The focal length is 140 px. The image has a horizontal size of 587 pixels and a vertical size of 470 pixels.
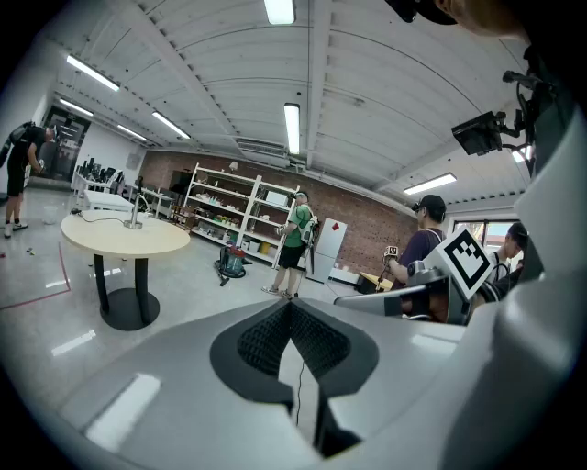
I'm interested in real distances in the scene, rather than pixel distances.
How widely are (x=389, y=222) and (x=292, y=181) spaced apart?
310.7 cm

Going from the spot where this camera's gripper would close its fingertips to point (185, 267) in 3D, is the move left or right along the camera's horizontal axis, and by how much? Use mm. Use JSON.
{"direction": "left", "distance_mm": 1618}

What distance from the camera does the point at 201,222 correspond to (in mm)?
3727

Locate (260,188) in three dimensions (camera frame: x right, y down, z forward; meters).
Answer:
(-0.778, -1.201, 3.607)

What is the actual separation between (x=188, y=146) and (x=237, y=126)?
10.008 feet

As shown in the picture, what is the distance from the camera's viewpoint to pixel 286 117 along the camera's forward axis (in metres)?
1.60

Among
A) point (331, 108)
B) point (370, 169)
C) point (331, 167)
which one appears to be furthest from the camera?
point (331, 167)

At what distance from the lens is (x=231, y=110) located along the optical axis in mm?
2071

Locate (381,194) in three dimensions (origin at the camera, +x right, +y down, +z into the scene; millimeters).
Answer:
(2729, -1146, 3566)

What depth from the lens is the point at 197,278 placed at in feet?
5.61

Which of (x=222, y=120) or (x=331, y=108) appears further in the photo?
(x=222, y=120)

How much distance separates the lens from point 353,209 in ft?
11.98

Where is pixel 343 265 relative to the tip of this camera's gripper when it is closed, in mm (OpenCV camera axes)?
(1547, 884, 3606)

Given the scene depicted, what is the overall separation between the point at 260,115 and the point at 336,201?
2770 mm

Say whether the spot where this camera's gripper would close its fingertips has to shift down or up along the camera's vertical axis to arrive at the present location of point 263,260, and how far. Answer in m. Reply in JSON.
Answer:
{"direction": "down", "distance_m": 0.671}

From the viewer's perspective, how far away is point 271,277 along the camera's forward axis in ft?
8.79

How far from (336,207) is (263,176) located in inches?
88.51

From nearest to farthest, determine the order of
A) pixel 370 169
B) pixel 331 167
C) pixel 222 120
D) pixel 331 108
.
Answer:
pixel 331 108, pixel 222 120, pixel 370 169, pixel 331 167

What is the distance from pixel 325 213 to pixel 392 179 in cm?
186.6

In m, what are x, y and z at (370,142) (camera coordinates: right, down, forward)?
(1.412, -1.567, 1.947)

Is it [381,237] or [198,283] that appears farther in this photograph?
[381,237]

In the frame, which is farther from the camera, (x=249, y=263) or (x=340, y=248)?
(x=340, y=248)

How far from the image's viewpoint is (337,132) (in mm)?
2031

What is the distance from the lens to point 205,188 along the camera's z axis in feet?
12.79

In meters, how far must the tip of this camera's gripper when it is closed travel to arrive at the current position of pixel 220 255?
2.35

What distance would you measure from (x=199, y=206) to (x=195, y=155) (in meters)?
1.99

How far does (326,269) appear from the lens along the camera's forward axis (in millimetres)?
3158
